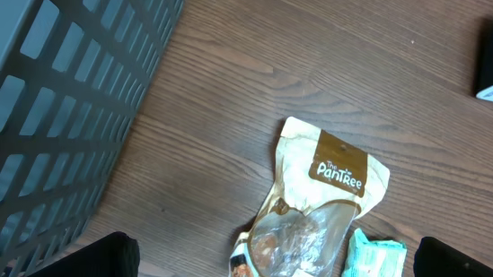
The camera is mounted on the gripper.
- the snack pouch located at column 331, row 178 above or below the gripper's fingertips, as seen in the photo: above
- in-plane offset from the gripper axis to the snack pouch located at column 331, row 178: right: 66 millimetres; down: 106 millimetres
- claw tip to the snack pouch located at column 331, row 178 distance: 245 millimetres
